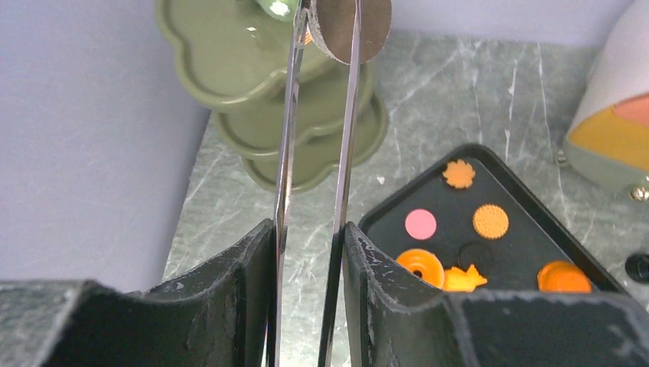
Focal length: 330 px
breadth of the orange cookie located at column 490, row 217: 2 inches
